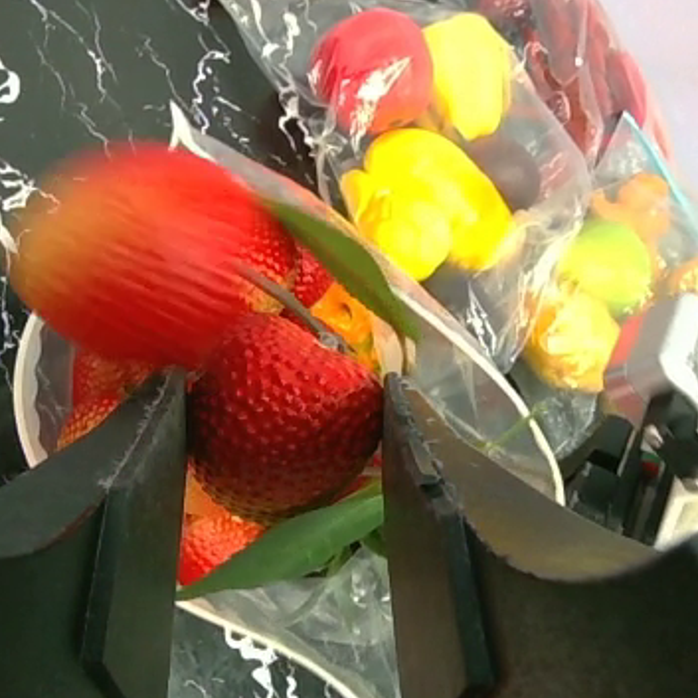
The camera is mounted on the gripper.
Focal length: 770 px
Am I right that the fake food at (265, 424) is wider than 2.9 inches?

No.

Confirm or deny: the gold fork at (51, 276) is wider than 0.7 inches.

There isn't a gold fork in this view.

